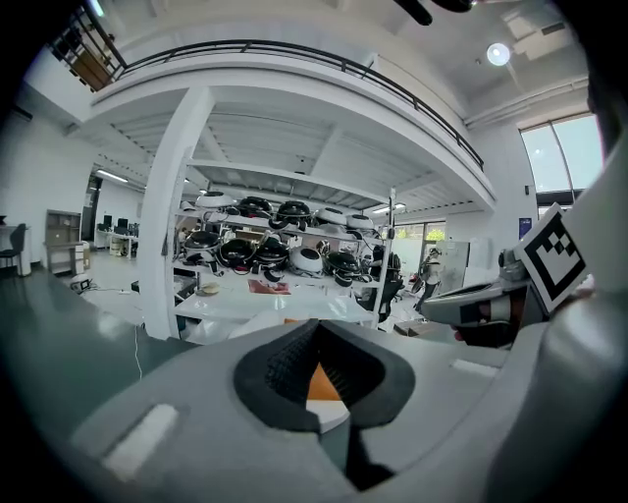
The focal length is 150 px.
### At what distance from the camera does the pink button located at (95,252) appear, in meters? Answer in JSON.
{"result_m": null}

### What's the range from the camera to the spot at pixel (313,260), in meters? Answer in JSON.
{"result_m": 1.25}

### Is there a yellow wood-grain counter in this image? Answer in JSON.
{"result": false}

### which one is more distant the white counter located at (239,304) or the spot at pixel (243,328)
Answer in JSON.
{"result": "white counter located at (239,304)"}

